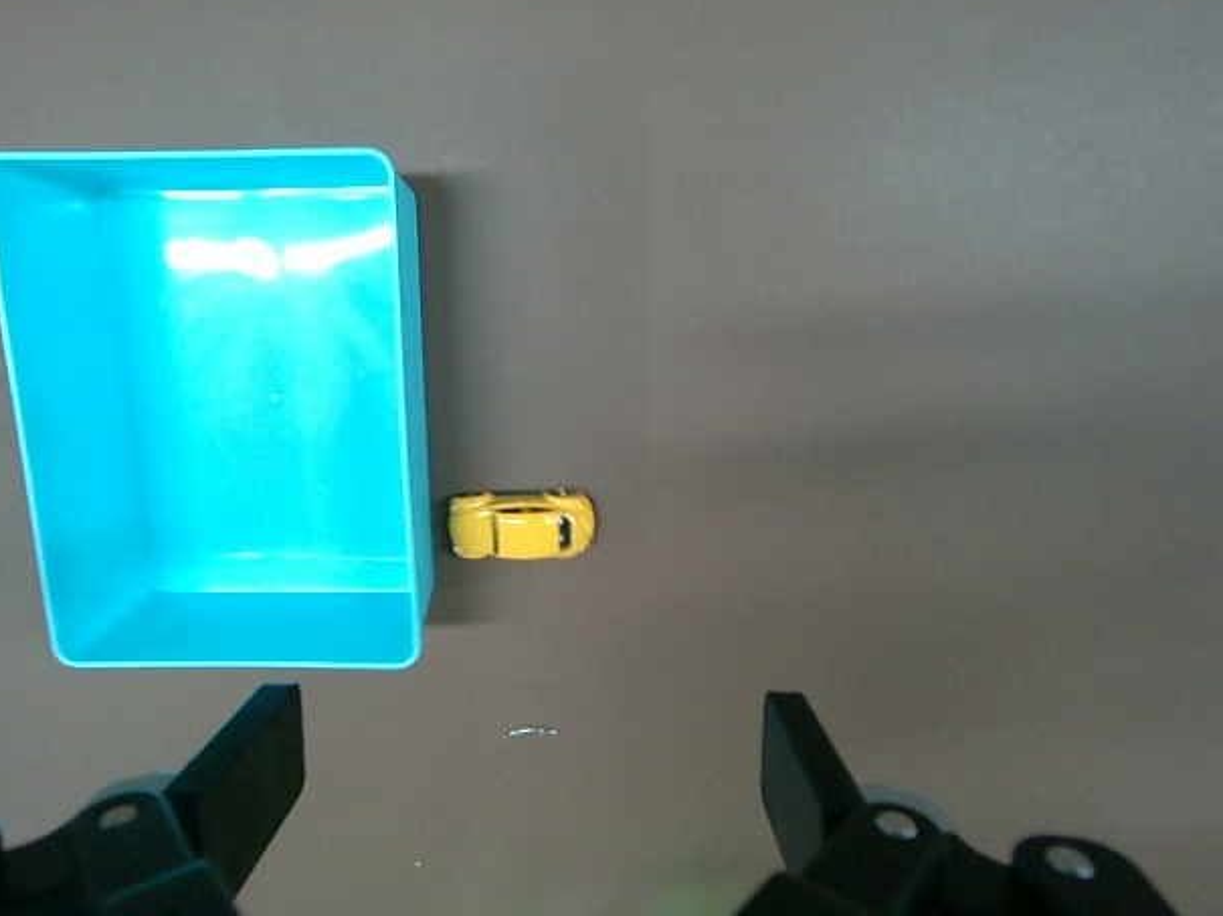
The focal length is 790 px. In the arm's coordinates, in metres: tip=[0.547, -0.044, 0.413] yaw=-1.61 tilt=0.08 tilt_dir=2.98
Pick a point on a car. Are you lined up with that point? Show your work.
Car: at (546, 522)
Where the gripper would land: (574, 428)
Offset right in the picture ≈ -0.020 m
Offset up in the picture ≈ -0.063 m
Picture right, in the arm's axes = (cos(yaw), sin(yaw)) = (cos(-1.61), sin(-1.61)) = (-0.039, -0.999)
Picture up, in the arm's axes = (-sin(yaw), cos(yaw)) = (0.999, -0.039)
Move = offset right × picture right + offset up × picture up = -0.020 × (-0.039, -0.999) + (-0.063) × (0.999, -0.039) = (-0.062, 0.022) m
Target = tip + move = (0.547, -0.044) + (-0.062, 0.022) = (0.485, -0.022) m
Length of the move = √((-0.062)² + 0.022²) = 0.066 m
Lined up (within 0.02 m)? 0.066 ≥ 0.02, so no
